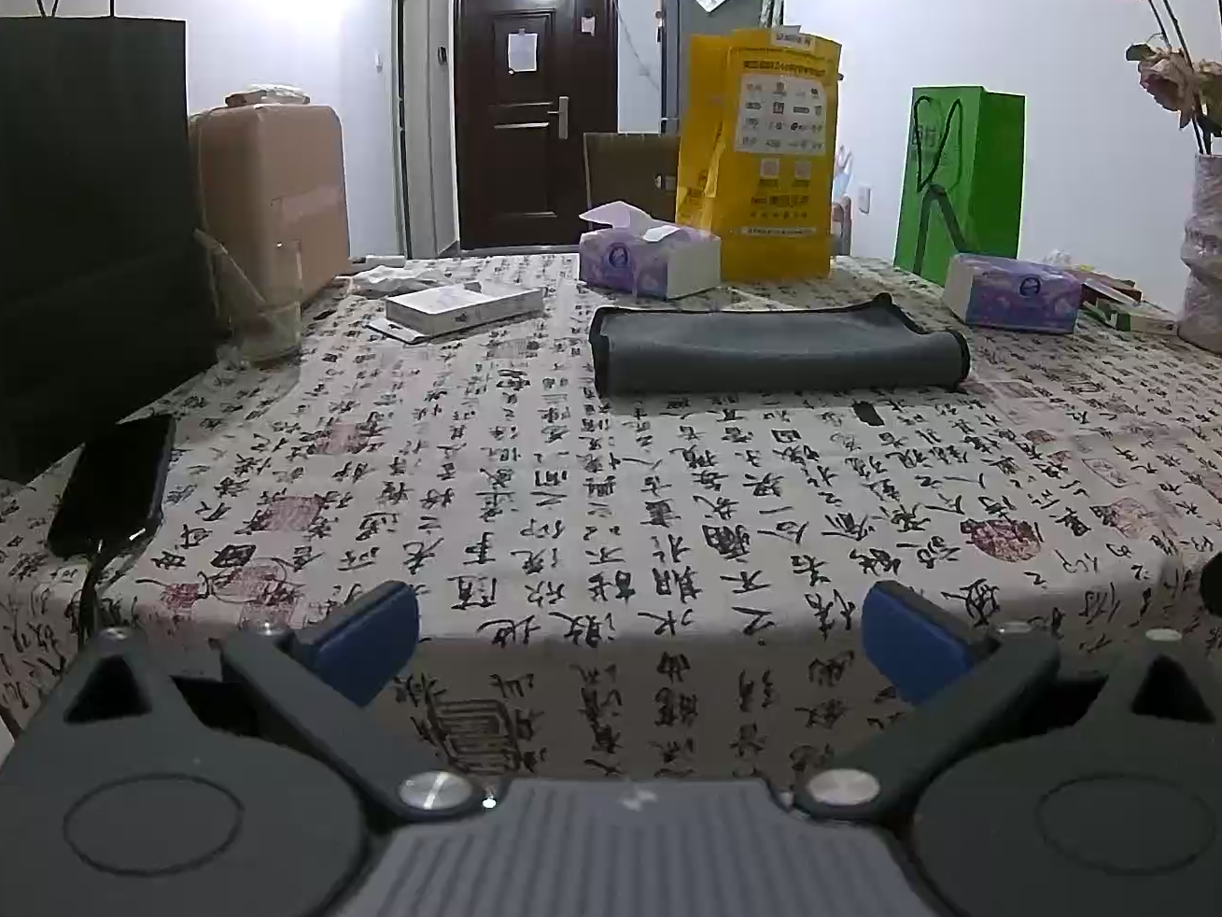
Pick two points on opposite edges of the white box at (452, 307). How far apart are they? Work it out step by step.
Real size ≈ 15.1 cm
Endpoints: (394, 321), (540, 288)
Size in the image = sqrt((540 - 394)^2 + (321 - 288)^2) = 150 px
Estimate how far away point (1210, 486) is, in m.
0.357
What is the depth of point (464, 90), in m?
4.570
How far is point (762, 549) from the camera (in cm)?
32.2
